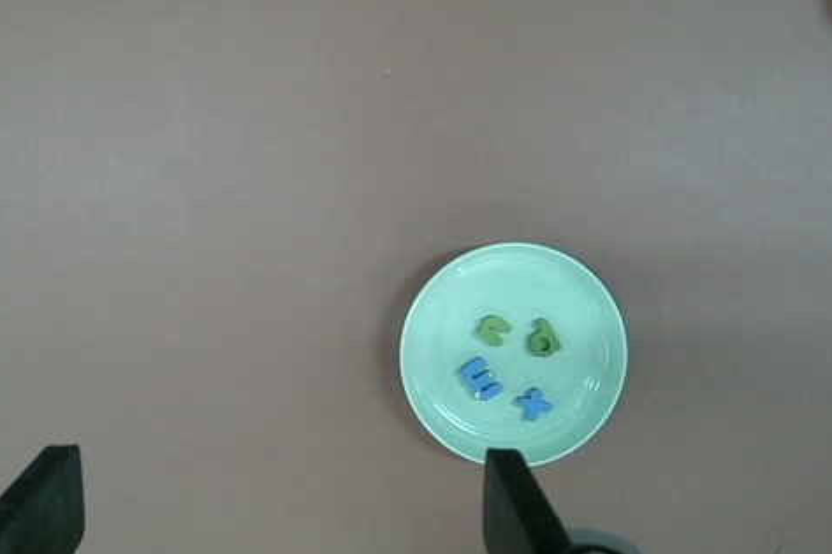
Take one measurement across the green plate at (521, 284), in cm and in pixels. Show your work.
Physical size: about 19.9 cm
Edges: (400, 353), (627, 353)
Apparent size = 627 - 400 = 227 px
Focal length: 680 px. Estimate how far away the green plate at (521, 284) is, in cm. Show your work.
Distance from the camera = focal length * physical size / apparent size = 680 * 19.9 / 227 = 59.6 cm
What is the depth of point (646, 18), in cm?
61.3
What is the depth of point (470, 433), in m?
0.61
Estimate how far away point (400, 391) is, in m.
0.63
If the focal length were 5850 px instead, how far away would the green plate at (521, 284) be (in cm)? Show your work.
Distance from the camera = focal length * physical size / apparent size = 5850 * 19.9 / 227 = 512.8 cm
